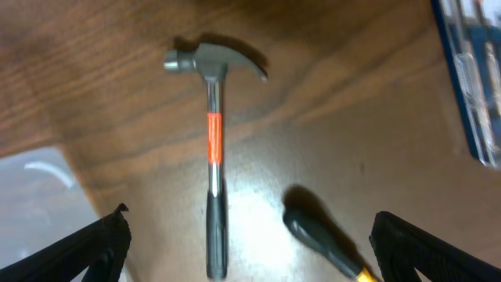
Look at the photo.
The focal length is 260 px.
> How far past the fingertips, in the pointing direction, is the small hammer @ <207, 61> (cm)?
9.9
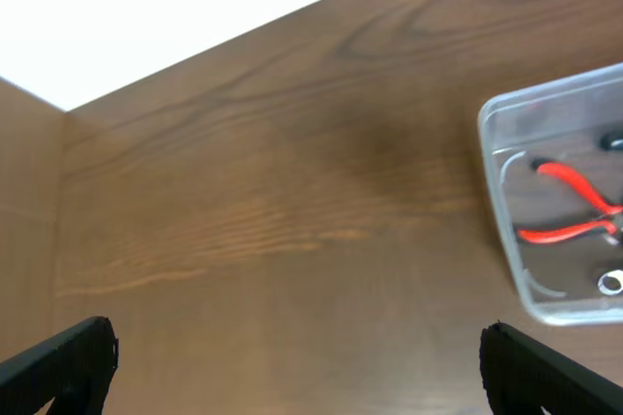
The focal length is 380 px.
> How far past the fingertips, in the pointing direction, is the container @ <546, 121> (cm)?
27.7
